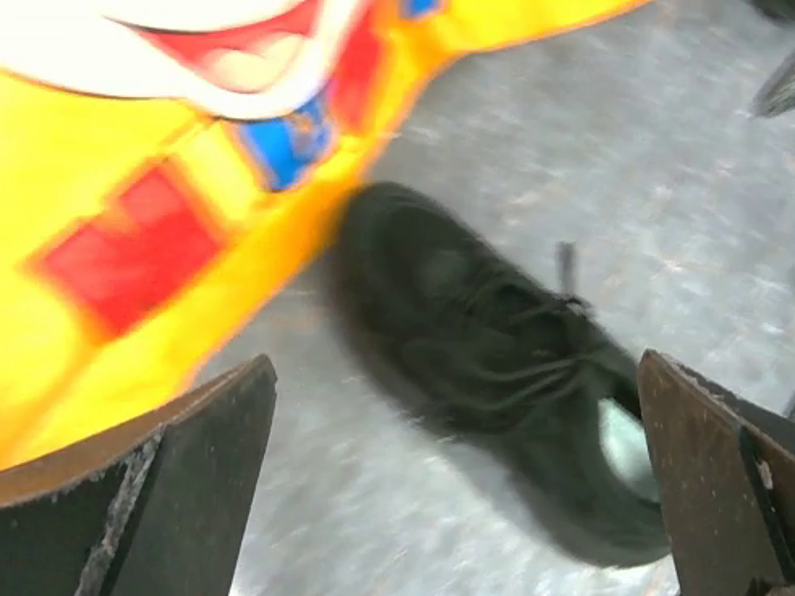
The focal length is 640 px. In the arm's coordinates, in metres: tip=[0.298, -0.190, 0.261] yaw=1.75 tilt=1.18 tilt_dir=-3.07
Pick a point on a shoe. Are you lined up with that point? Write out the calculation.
Shoe: pixel (509, 360)
Where the gripper would land if it went straight down: (357, 433)
Offset right in the picture ≈ 0.072 m
Offset up in the picture ≈ 0.035 m
Picture right, in the arm's axes = (cos(yaw), sin(yaw)) = (cos(1.75), sin(1.75)) = (-0.178, 0.984)
Picture up, in the arm's axes = (-sin(yaw), cos(yaw)) = (-0.984, -0.178)
Move = offset right * picture right + offset up * picture up = 0.072 * (-0.178, 0.984) + 0.035 * (-0.984, -0.178) = (-0.047, 0.065) m
Target = tip + move = (0.298, -0.190) + (-0.047, 0.065) = (0.251, -0.125) m
Length of the move = sqrt((-0.047)^2 + 0.065^2) = 0.080 m
Lined up (within 0.02 m)? 0.080 >= 0.02, so no
